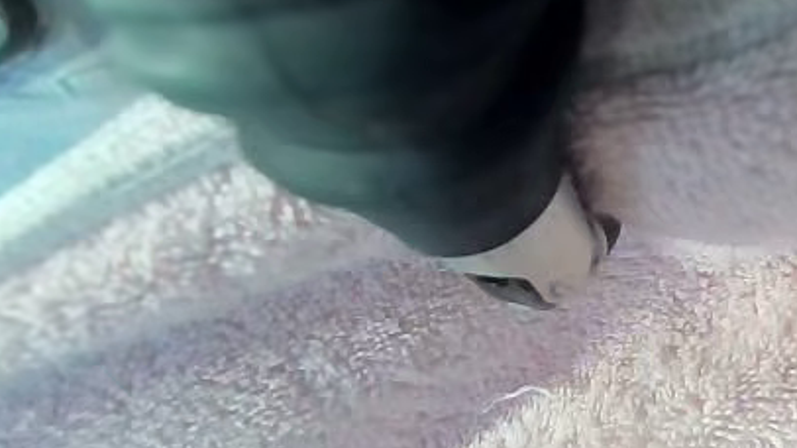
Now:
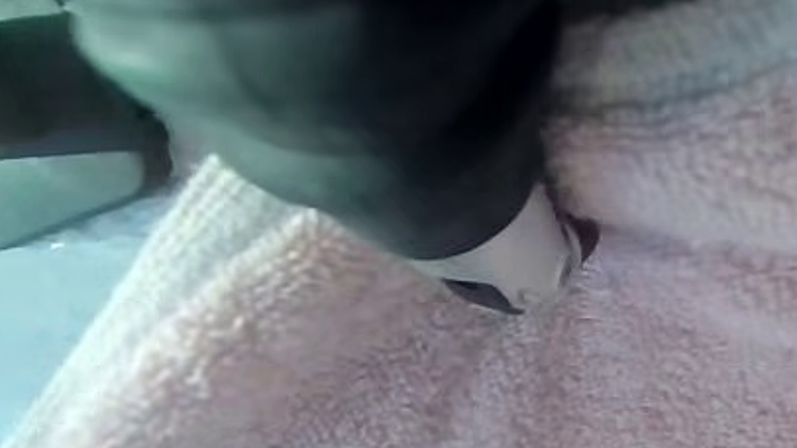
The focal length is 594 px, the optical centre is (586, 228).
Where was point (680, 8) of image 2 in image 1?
moved
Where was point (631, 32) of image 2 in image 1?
moved
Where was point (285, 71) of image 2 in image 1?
on the gripper
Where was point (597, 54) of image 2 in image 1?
moved
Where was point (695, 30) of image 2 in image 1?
moved
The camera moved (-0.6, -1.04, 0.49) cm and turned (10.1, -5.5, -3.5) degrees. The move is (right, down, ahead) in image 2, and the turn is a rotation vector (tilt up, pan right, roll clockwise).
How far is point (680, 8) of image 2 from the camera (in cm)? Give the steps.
In image 1: it moved, so can't triangulate
Estimated depth ≈ 8.7 cm
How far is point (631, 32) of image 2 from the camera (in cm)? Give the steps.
In image 1: it moved, so can't triangulate
Estimated depth ≈ 8.7 cm
